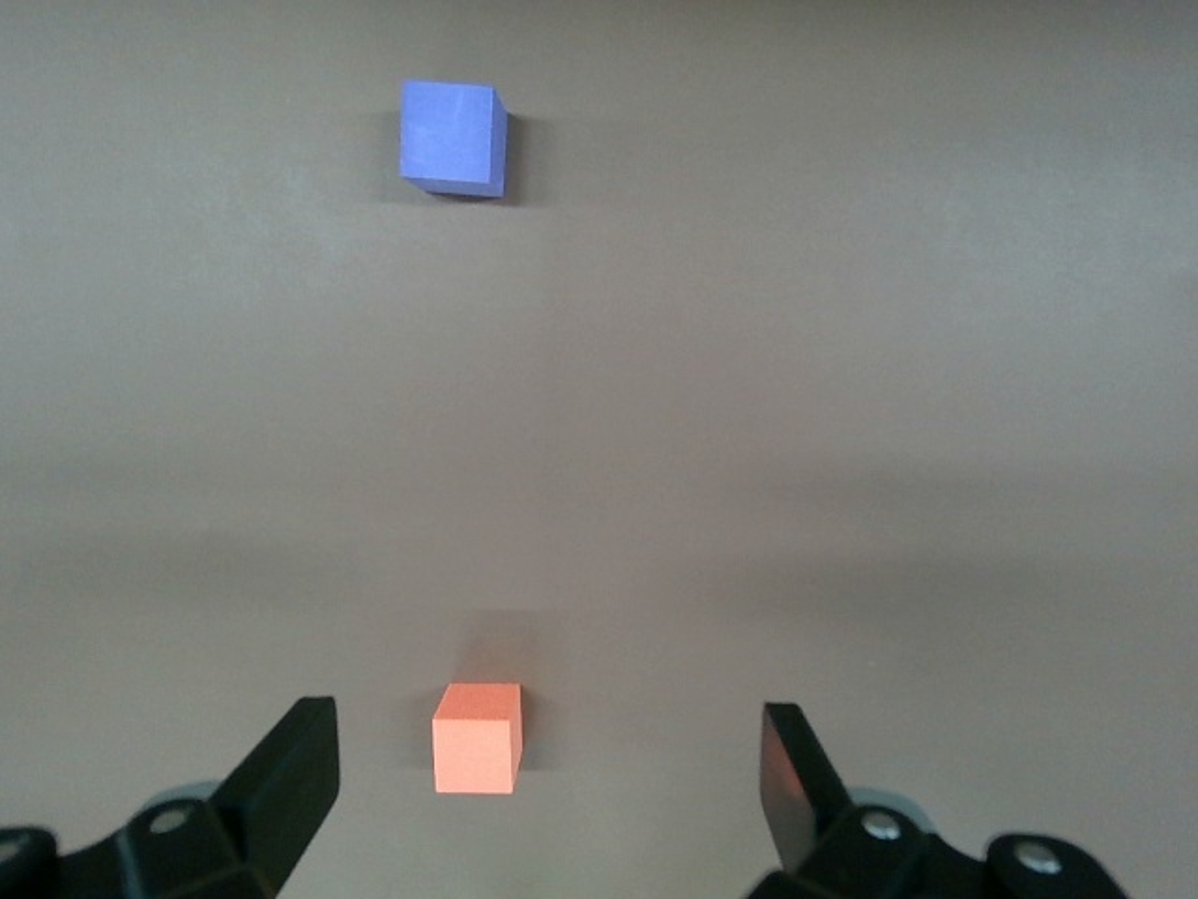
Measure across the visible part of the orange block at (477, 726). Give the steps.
Actual size ~ 8.4 cm
Opposite edges: (477, 682), (477, 793)
Size in the image = 793 - 682 = 111 px
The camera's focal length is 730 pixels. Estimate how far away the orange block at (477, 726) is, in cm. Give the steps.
Depth = focal length * actual size / size in the image = 730 * 8.4 / 111 = 55.2 cm
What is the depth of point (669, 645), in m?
0.599
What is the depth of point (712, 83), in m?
0.516
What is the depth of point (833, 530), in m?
0.578
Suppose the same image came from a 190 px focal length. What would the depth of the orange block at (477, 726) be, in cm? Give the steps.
Depth = focal length * actual size / size in the image = 190 * 8.4 / 111 = 14.4 cm
